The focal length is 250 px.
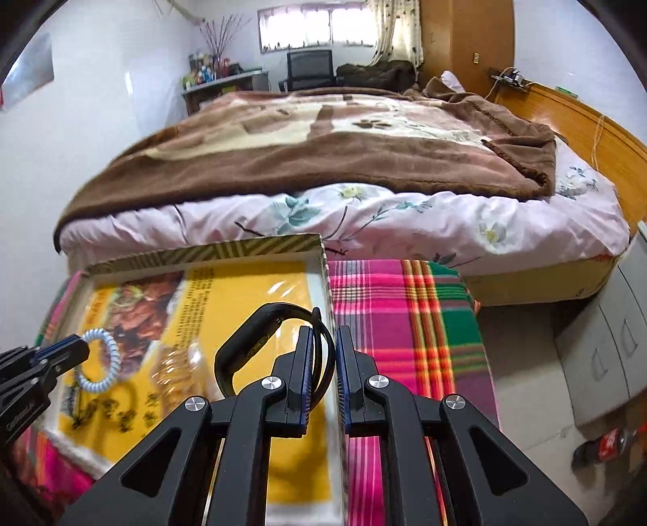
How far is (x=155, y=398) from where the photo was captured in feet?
0.49

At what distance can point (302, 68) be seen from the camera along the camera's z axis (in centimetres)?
174.6

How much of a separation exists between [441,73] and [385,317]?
6.779ft

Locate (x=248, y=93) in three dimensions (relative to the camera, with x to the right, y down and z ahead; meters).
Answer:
(-0.483, -1.175, 1.286)

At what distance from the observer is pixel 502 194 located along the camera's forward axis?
43.8 centimetres

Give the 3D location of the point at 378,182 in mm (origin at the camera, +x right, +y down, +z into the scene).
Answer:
(109, -170, 448)

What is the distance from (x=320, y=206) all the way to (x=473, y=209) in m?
0.29

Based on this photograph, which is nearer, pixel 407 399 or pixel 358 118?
pixel 407 399

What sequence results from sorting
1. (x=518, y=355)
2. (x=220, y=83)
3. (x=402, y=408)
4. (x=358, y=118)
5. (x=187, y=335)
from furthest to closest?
(x=220, y=83)
(x=358, y=118)
(x=518, y=355)
(x=187, y=335)
(x=402, y=408)

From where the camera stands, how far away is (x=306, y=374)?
83 millimetres

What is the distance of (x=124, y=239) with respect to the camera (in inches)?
16.70

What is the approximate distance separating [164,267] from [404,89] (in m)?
2.25

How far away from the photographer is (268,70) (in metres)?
1.80

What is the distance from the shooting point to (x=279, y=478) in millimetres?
119

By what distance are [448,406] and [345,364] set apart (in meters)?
0.04

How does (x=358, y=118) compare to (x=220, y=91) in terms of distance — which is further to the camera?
(x=220, y=91)

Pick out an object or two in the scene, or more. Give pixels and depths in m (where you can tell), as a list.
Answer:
- black wristband (247, 348): 0.116 m
- bottle (603, 445)

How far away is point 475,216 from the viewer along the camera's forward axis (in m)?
0.39
